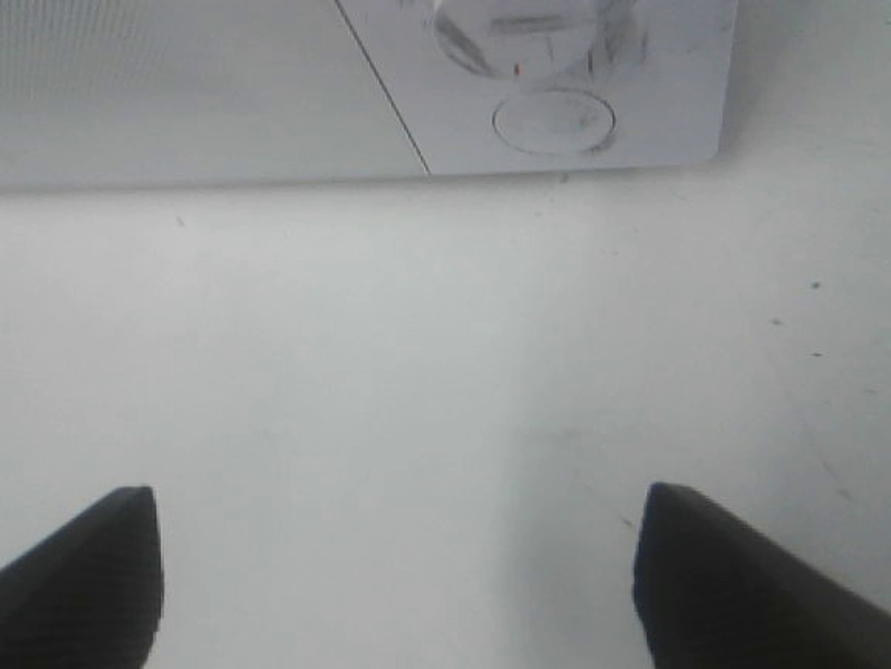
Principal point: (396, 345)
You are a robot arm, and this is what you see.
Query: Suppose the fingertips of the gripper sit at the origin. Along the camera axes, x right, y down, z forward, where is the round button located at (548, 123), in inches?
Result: (1.8, -3.8, 4.3)
